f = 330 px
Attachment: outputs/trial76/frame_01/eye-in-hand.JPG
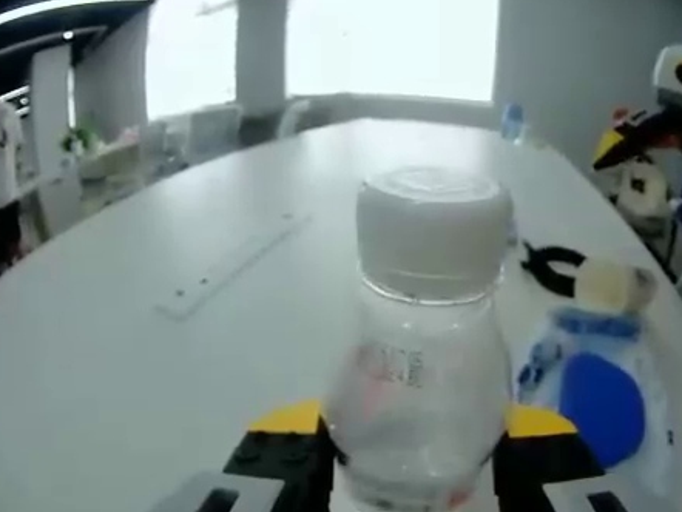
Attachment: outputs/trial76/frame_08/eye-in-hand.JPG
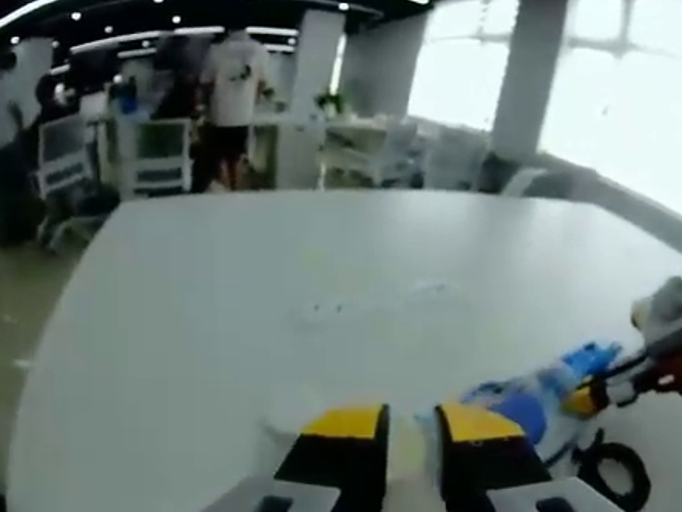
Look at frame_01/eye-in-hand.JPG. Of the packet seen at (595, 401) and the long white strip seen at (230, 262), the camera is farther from the long white strip.
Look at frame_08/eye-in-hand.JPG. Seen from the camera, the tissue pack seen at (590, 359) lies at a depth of 35.6 centimetres.
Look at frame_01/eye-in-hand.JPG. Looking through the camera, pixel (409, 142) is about 114.5 centimetres away.
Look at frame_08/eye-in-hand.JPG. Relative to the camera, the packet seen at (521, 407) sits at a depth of 31.1 centimetres.
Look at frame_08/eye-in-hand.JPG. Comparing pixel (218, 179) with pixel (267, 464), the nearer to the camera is pixel (267, 464).
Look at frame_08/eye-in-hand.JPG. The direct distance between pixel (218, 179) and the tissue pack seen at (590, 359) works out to 264.4 centimetres.
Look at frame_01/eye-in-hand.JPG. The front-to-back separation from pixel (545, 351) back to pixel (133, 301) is 11.6 centimetres.
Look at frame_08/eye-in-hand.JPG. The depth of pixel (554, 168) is 227.0 centimetres.
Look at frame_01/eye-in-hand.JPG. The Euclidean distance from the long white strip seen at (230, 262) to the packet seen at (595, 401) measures 41.2 centimetres.
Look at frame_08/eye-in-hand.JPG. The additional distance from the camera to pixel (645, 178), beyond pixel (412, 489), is 126.6 centimetres.
